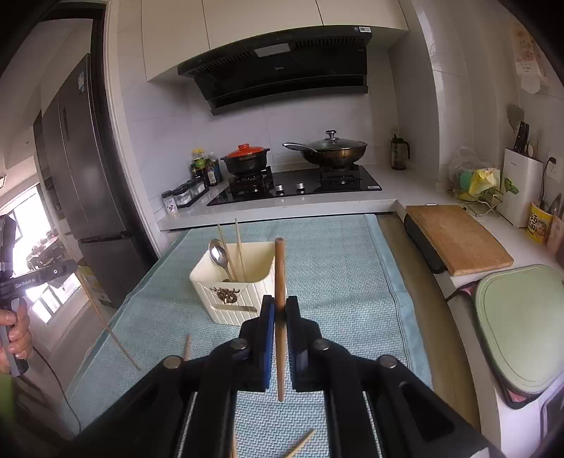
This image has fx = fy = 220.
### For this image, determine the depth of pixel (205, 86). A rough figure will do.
Pixel (205, 86) sits about 0.90 m away.

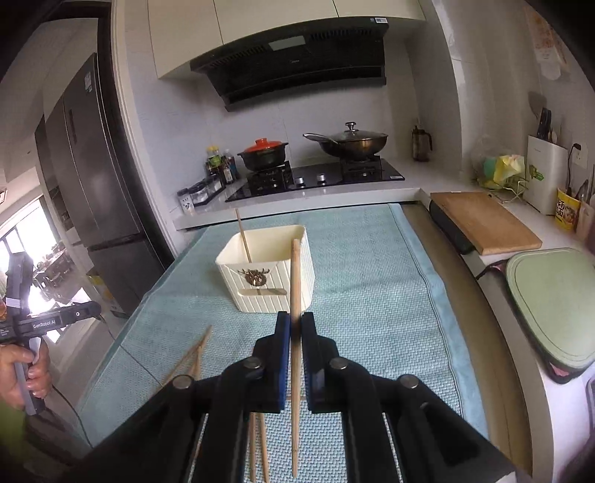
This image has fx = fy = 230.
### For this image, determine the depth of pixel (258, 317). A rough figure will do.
Pixel (258, 317) sits about 0.45 m away.

